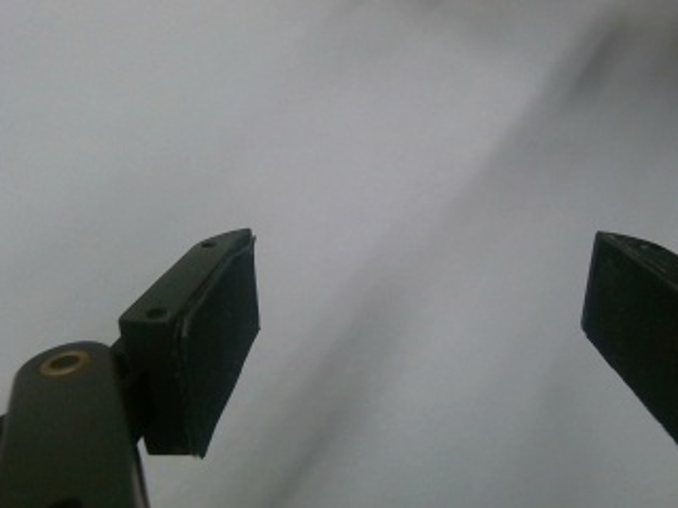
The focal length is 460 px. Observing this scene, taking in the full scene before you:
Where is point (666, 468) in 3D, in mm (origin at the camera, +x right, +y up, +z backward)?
(113, -75, -149)

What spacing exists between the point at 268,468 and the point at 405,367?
0.055 meters

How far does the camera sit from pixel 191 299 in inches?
3.08

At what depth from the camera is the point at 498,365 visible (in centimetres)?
16.3

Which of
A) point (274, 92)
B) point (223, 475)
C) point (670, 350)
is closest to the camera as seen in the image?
point (670, 350)

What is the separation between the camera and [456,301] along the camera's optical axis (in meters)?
0.173

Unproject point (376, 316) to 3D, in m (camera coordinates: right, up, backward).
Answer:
(0.014, -0.023, -0.169)

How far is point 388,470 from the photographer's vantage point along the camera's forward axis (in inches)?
5.74

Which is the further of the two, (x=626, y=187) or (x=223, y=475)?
(x=626, y=187)

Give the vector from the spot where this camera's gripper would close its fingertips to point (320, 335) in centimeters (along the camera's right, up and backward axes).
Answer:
(-2.5, -2.7, -5.4)

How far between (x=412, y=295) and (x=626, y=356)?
99mm

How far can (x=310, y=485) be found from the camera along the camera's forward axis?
0.469 feet

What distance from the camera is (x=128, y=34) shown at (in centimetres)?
22.4

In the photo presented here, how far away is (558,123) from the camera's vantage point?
0.217 metres

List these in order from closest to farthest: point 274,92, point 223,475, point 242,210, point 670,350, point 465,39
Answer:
point 670,350
point 223,475
point 242,210
point 274,92
point 465,39

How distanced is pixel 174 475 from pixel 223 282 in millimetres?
87

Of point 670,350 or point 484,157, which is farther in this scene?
point 484,157

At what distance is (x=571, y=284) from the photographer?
0.587 feet

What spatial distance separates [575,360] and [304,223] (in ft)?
0.381

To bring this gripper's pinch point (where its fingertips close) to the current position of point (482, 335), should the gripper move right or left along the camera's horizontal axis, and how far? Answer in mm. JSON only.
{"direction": "right", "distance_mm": 35}

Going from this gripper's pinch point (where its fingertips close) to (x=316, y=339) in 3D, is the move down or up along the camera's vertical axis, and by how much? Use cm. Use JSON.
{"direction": "down", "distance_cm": 2.8}

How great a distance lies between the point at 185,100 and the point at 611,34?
23.4cm

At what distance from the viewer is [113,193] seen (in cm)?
18.5

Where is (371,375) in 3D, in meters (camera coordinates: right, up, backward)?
(0.012, -0.042, -0.159)

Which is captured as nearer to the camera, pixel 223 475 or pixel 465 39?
pixel 223 475

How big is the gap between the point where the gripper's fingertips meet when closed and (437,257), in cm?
7.4

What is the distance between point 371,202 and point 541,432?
0.107m
